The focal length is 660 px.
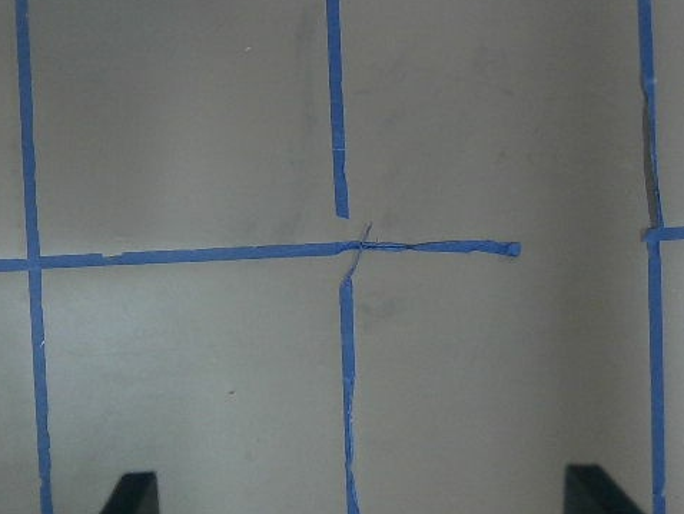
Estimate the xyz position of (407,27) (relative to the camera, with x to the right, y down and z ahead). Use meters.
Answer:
(0.050, -0.177, 0.513)

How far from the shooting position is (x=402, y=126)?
517 mm

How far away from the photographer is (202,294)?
20.39 inches

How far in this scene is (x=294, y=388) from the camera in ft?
1.716

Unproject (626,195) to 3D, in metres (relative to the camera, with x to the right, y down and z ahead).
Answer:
(0.218, -0.048, 0.523)

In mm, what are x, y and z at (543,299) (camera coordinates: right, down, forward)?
(156, 33, 525)

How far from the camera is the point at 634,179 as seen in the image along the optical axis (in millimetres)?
523

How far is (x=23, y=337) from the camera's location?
515 mm

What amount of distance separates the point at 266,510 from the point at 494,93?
372 millimetres

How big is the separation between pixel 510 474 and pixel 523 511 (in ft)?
0.102

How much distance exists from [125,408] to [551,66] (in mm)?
426

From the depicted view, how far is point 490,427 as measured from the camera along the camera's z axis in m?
0.529

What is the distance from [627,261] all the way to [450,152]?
0.161 metres

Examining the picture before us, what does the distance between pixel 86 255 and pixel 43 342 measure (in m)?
0.078

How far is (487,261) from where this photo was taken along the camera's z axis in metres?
0.523

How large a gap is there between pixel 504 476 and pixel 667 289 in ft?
0.630

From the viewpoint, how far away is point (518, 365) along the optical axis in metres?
0.527

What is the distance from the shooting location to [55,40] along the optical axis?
1.662ft
